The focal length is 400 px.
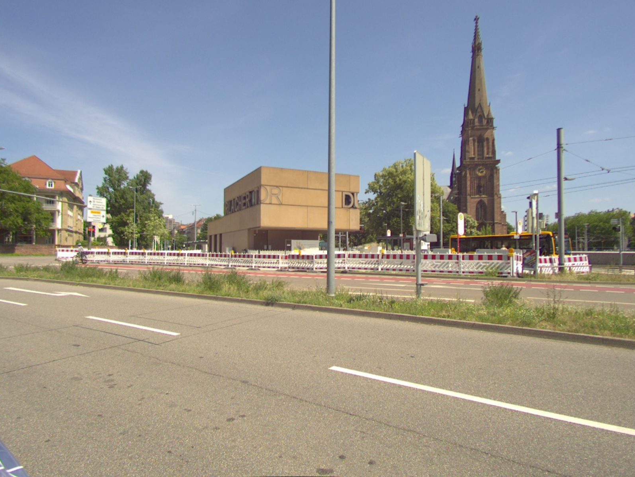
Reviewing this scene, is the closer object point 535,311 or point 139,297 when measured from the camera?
point 535,311

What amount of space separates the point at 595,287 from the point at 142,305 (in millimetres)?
15175

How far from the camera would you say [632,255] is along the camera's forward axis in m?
38.7

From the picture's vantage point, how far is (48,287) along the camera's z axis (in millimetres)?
13958

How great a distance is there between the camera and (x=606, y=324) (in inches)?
271

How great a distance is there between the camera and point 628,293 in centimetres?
1298

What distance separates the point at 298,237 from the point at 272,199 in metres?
5.87

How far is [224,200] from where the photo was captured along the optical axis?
41403 mm

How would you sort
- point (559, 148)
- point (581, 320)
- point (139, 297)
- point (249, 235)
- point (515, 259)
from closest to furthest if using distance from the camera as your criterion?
point (581, 320)
point (139, 297)
point (515, 259)
point (559, 148)
point (249, 235)

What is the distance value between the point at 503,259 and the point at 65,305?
16.8 metres

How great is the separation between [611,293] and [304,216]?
22.4 metres

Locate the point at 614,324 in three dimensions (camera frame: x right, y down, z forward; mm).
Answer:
(4442, 1247, 6192)

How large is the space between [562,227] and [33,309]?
21.6 m

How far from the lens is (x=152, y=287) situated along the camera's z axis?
1310 cm

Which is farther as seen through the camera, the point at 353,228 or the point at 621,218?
the point at 353,228

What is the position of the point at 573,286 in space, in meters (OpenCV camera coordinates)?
(9.40, 1.72, 15.16)

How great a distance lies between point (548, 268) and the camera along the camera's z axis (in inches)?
783

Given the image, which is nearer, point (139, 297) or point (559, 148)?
point (139, 297)

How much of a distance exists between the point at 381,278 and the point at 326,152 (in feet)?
35.8

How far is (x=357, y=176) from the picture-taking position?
114ft

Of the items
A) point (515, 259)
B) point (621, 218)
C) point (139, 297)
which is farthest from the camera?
point (621, 218)

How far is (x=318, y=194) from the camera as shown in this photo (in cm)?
3316

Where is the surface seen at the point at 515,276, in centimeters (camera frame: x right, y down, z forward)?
(865, 163, 1786)
